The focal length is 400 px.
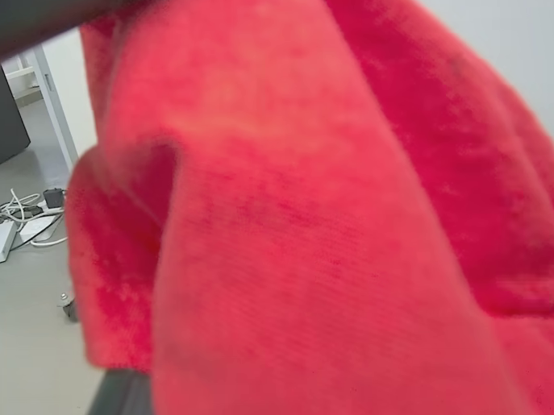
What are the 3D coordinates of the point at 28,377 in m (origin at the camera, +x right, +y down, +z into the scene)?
(-0.489, 0.340, 0.714)

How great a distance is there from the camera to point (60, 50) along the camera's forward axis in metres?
0.696

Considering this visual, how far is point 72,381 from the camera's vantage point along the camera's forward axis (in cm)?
70.5

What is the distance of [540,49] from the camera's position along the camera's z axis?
548 millimetres

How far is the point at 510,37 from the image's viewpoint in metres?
0.548

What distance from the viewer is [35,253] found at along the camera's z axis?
1.082 meters

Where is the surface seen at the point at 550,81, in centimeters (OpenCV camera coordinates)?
(35.7, -16.7, 56.5)

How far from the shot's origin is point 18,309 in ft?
2.882

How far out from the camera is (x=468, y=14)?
0.543 meters

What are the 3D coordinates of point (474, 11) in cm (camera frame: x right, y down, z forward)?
(25.4, -25.5, 54.1)

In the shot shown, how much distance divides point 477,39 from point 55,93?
753 mm

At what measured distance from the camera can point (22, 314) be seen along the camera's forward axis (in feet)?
2.832

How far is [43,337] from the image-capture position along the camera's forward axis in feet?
2.621
